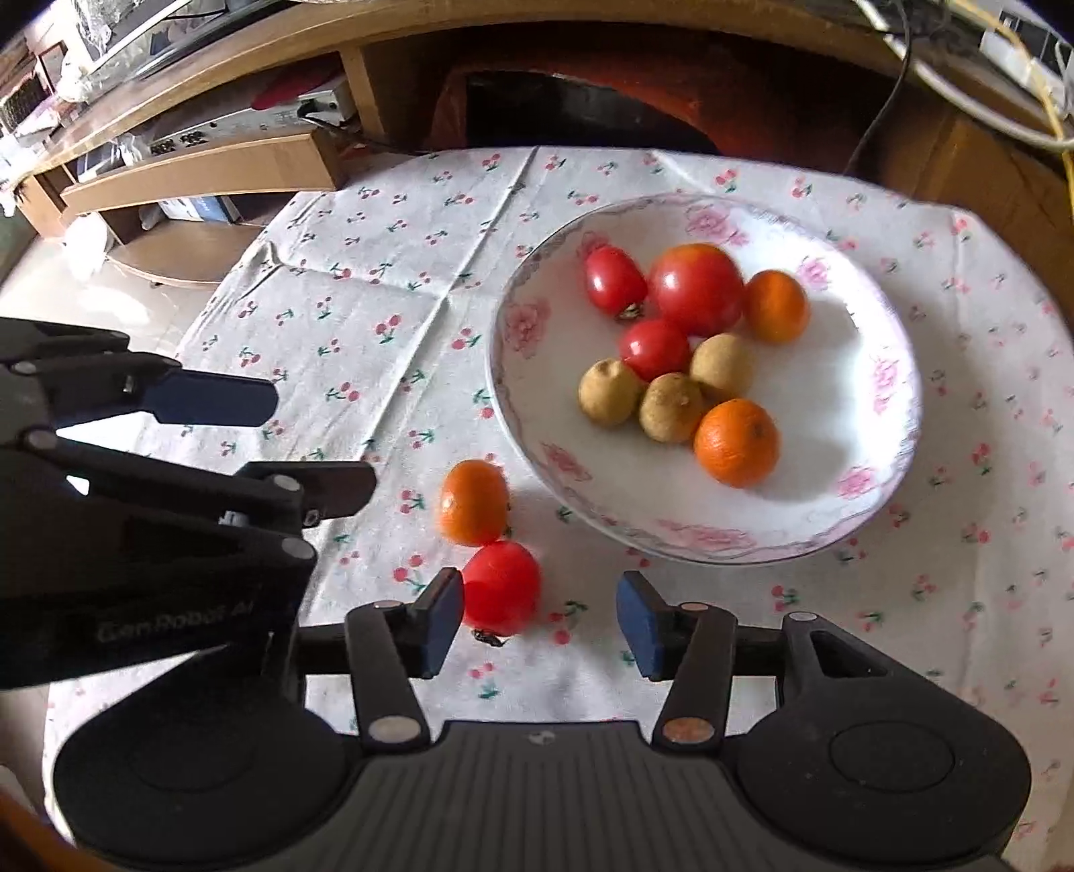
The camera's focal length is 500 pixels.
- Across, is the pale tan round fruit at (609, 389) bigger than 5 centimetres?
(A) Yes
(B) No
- B
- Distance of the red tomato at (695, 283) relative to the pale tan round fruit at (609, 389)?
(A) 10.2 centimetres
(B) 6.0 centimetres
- B
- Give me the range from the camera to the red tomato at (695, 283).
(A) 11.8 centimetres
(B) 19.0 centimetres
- B
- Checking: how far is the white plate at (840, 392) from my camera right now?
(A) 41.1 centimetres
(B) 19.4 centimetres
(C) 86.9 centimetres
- B
